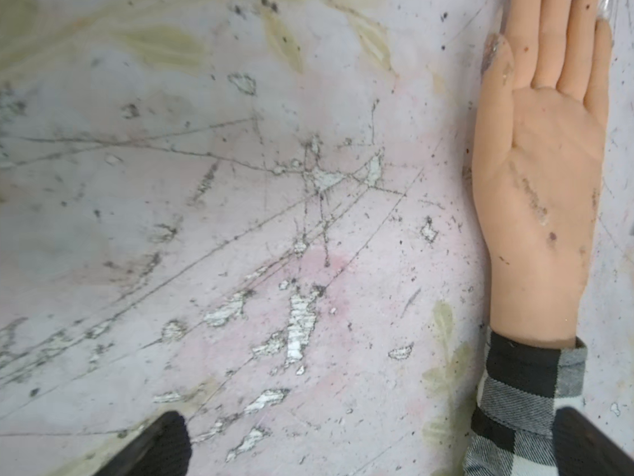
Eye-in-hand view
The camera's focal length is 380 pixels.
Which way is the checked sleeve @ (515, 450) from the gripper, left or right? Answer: right
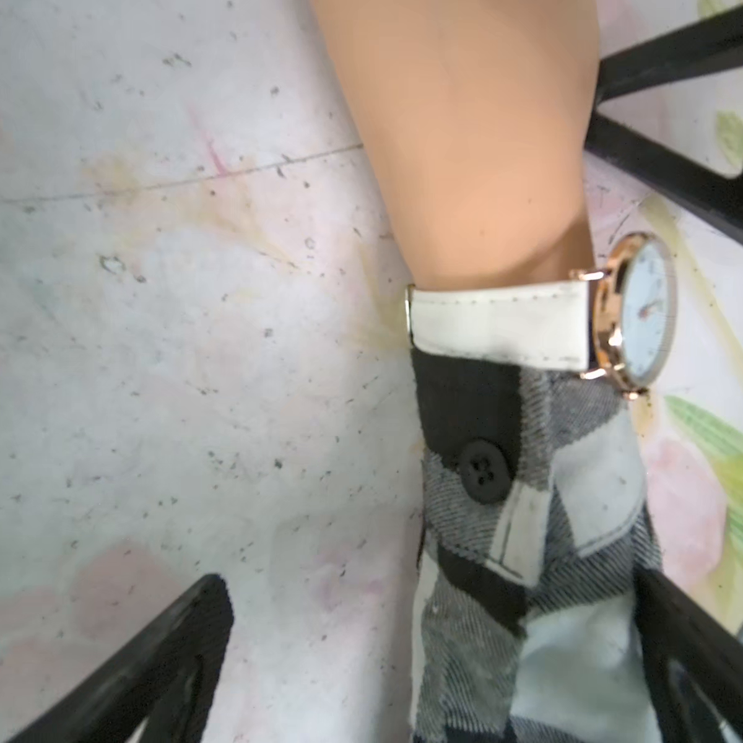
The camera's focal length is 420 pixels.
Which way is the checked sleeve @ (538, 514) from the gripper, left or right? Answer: right
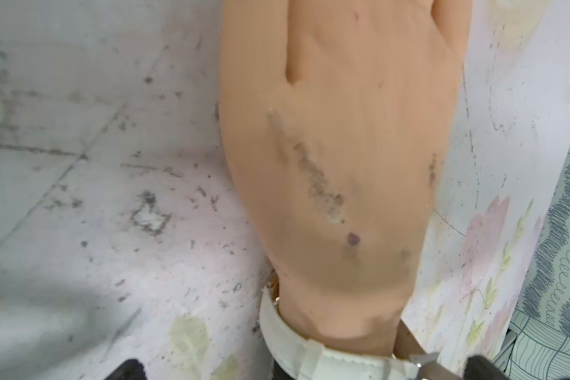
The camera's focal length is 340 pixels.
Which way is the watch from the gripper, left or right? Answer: right
